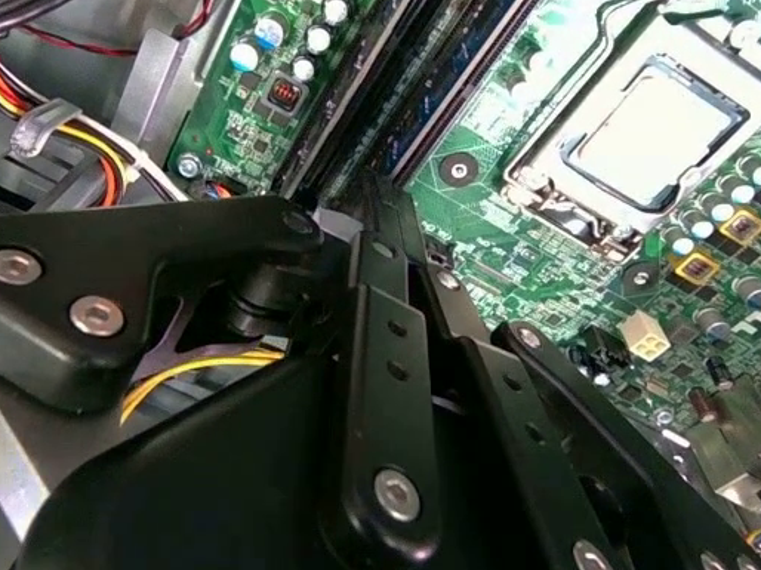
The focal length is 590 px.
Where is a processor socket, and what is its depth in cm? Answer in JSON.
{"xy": [664, 101], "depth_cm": 15.9}
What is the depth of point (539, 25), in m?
0.16
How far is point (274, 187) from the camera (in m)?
0.18
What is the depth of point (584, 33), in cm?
15.6
